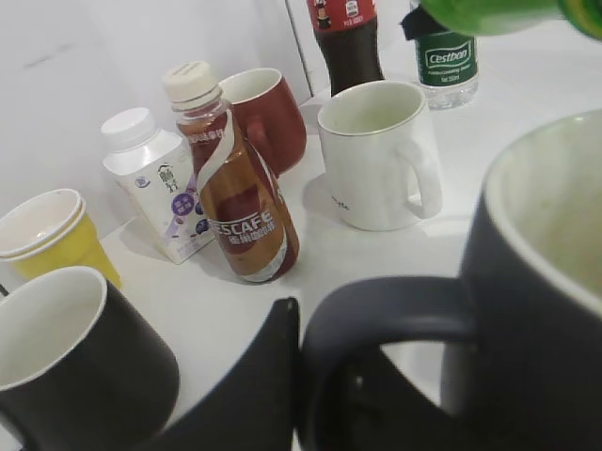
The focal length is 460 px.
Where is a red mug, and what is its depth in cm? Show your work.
Location: (267, 116)
Edges: (243, 71), (297, 163)
Size in pixels = √((297 − 243)² + (163 − 71)²) = 107 px
True size ≈ 11.0 cm
Distance = focal length × true size ÷ size in pixels = 460 × 11.0 ÷ 107 = 47.3 cm
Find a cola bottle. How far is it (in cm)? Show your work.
Location: (347, 38)
Edges: (320, 47), (377, 33)
Size in pixels = √((377 − 320)² + (47 − 33)²) = 59 px
True size ≈ 5.6 cm
Distance = focal length × true size ÷ size in pixels = 460 × 5.6 ÷ 59 = 43.7 cm
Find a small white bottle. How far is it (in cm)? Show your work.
Location: (156, 189)
Edges: (118, 114), (206, 245)
Size in pixels = √((206 − 118)² + (245 − 114)²) = 158 px
True size ≈ 12.9 cm
Distance = focal length × true size ÷ size in pixels = 460 × 12.9 ÷ 158 = 37.6 cm
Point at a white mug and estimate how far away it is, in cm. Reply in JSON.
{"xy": [381, 154], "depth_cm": 32.1}
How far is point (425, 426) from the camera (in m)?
0.066
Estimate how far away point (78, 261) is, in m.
0.349
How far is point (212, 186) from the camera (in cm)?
30.6
